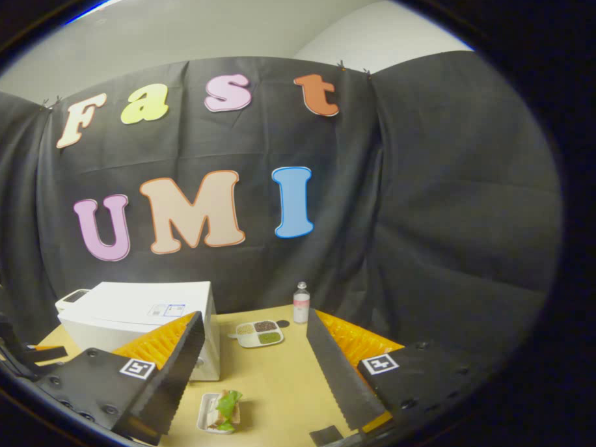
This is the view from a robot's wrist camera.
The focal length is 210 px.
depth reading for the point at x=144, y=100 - 0.514 meters.
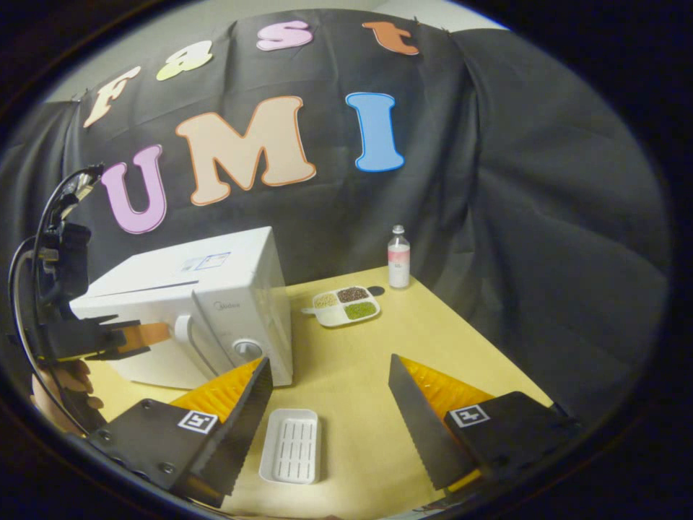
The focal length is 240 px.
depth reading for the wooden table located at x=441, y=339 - 0.430 meters.
